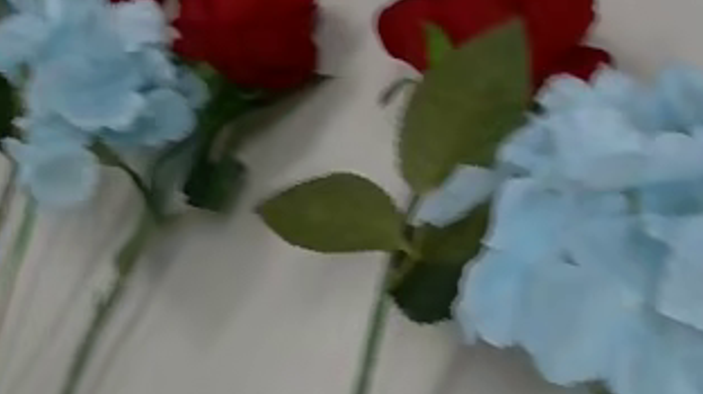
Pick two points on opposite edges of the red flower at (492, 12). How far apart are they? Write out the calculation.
True size ≈ 8.7 cm
Edge pixels: (378, 23), (593, 3)
Size in the image = √((593 − 378)² + (23 − 3)²) = 216 px
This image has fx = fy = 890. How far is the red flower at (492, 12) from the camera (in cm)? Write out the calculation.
Distance = focal length × true size / size in the image = 890 × 8.7 / 216 = 35.8 cm
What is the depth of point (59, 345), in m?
0.499
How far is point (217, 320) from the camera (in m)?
0.449
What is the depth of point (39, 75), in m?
0.394
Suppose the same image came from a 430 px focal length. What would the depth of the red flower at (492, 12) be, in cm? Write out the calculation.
Distance = focal length × true size / size in the image = 430 × 8.7 / 216 = 17.3 cm
